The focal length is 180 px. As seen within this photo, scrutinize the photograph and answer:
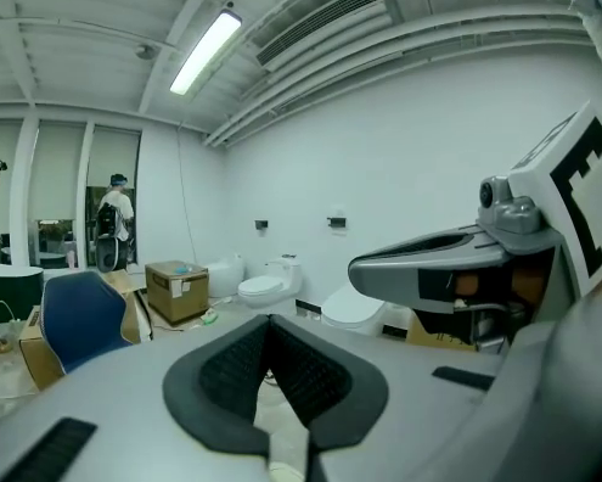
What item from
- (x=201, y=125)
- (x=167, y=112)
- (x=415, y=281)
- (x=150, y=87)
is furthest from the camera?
(x=201, y=125)

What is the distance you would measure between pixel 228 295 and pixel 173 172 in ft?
7.04

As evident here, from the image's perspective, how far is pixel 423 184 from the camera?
1.48m

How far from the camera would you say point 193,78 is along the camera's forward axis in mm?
1281

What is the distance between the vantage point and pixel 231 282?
2.51 m

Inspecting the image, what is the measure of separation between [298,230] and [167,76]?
258.4 centimetres

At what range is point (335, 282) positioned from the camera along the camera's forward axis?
6.793ft

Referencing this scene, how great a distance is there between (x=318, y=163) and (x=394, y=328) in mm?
1906

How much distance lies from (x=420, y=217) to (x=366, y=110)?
3.864ft

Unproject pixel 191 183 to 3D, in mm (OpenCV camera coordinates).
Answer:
(-1818, -967, 2661)

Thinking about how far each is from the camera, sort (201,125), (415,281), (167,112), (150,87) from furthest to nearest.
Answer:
(201,125), (167,112), (150,87), (415,281)

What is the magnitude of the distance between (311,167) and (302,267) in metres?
1.21

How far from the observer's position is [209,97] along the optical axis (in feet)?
6.56

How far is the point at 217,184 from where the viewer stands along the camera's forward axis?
3.02 meters

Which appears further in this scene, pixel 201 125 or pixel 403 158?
pixel 201 125

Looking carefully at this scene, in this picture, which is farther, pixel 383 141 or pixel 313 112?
pixel 313 112

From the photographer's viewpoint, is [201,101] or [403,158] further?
[201,101]

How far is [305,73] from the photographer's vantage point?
1453mm

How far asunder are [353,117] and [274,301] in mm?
2092

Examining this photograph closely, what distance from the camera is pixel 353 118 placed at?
1726 millimetres

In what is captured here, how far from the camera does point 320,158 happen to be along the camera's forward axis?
2.01m

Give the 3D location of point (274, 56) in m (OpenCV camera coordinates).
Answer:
(-0.179, -1.762, 1.280)

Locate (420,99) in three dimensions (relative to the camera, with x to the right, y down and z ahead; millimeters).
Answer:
(1167, -1264, 1335)
